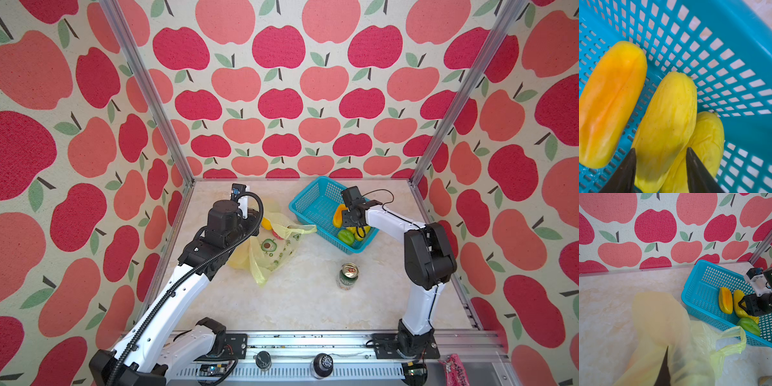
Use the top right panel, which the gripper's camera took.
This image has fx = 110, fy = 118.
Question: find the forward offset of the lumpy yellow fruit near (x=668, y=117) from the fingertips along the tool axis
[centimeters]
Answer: 1.7 centimeters

